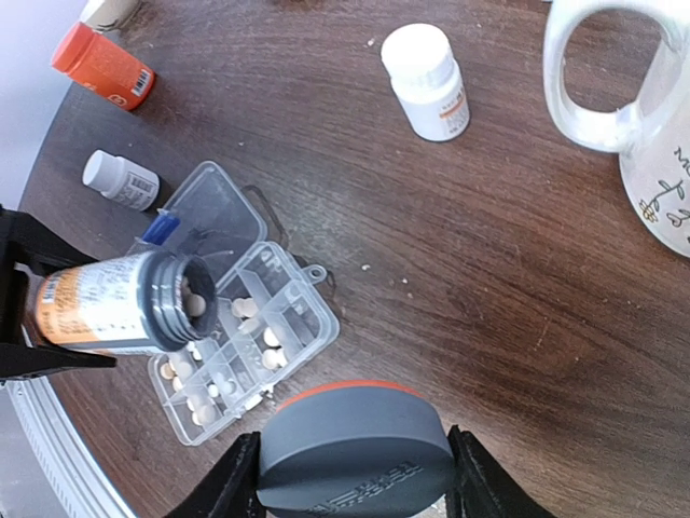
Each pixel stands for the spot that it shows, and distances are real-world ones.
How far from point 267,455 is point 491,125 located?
179mm

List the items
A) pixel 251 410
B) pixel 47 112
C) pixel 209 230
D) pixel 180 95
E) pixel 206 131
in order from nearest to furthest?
pixel 251 410 < pixel 209 230 < pixel 206 131 < pixel 180 95 < pixel 47 112

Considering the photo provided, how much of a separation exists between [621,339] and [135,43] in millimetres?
579

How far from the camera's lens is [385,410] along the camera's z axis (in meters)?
0.075

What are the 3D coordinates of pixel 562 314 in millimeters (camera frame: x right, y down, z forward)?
(96, 26, 145)

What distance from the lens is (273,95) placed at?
0.239 m

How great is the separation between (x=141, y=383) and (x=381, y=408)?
0.241 m

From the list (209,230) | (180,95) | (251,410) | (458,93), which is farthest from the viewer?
(180,95)

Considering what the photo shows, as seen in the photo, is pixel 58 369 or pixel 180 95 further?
pixel 180 95

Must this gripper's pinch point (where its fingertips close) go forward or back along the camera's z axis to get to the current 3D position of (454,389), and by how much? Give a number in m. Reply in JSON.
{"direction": "forward", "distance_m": 0.065}

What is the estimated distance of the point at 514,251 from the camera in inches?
6.27

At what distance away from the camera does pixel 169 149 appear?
276mm

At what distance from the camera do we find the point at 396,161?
19.2cm

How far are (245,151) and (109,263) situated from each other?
0.120 metres

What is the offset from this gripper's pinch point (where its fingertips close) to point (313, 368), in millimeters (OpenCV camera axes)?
(-21, 5, 95)

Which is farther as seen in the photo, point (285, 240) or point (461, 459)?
point (285, 240)

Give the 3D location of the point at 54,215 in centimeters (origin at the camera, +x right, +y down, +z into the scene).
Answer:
(-38.4, -5.3, 36.5)

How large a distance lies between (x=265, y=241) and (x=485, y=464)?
6.16 inches

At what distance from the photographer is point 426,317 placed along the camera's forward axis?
0.170 metres

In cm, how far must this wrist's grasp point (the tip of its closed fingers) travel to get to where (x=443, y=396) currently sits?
7.9

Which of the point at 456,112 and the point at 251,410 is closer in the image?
the point at 456,112

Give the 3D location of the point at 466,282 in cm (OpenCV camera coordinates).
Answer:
(5.4, 1.2, 16.6)

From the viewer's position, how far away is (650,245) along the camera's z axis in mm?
132

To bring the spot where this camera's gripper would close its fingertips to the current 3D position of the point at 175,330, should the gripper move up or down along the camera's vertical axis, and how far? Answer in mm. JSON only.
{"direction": "up", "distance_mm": 21}

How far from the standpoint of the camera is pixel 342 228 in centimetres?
19.7

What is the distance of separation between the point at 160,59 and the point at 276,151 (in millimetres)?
245

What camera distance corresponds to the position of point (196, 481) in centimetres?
20.1
